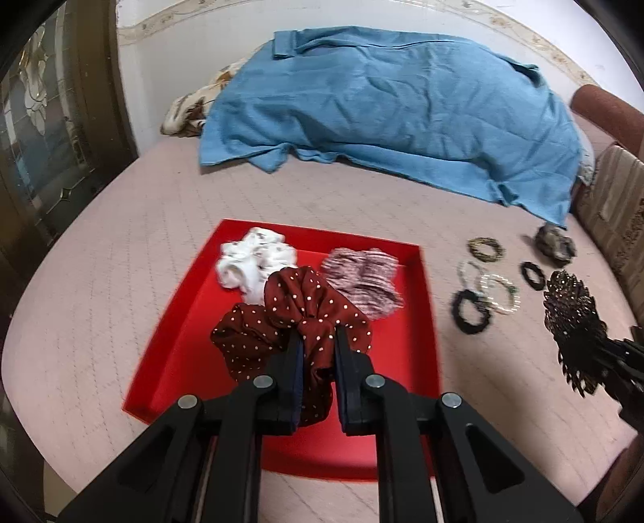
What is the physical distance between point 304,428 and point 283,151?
46.7 cm

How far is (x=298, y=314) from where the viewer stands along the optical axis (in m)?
0.119

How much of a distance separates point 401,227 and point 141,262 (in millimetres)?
369

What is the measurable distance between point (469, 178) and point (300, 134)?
0.384 m

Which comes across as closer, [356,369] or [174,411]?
[174,411]

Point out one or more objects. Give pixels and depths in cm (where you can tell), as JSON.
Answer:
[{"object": "white scrunchie", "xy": [254, 262], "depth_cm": 21.1}, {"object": "pink striped scrunchie", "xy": [362, 278], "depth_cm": 22.8}, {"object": "pink quilted bed", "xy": [121, 282], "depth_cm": 24.5}, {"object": "dark red polka-dot scrunchie", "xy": [298, 314], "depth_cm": 12.0}, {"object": "dark wooden glazed door", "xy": [48, 141]}, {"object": "blue cloth", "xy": [382, 109], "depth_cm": 40.7}]

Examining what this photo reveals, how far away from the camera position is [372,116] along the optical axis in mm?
417

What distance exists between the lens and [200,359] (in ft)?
0.627

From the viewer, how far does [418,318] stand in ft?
0.738

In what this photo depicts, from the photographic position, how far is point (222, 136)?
46.9 cm

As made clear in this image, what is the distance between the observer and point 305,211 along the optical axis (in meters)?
0.354

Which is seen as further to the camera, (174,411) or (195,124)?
(195,124)

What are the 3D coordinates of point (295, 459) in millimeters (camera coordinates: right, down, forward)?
(-18, 140, 142)

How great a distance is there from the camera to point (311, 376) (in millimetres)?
102

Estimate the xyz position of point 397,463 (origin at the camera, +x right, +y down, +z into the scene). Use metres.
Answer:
(0.019, 0.048, 0.045)

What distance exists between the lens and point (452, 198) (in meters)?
0.414

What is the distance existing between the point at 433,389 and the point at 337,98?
51.0 cm

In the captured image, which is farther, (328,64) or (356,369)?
(328,64)
